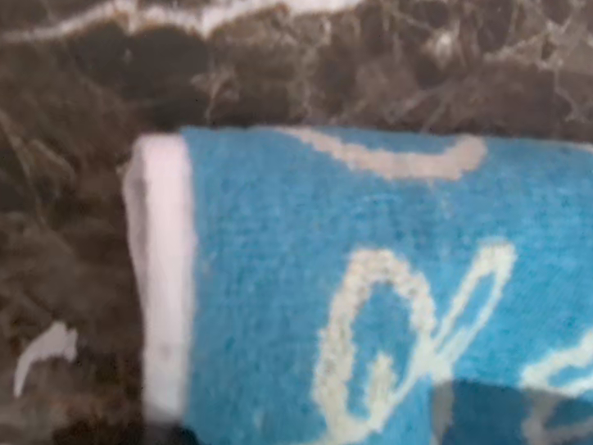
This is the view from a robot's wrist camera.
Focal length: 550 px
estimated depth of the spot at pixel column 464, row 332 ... 101 millimetres
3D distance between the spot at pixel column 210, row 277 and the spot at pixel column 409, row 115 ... 58 millimetres
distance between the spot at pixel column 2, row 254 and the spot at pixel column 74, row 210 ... 13 millimetres
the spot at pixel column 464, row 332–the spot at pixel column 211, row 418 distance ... 43 millimetres
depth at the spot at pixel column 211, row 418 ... 86 millimetres
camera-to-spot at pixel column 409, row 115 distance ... 116 millimetres
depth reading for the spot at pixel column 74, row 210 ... 83 millimetres
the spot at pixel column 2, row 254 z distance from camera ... 78 millimetres
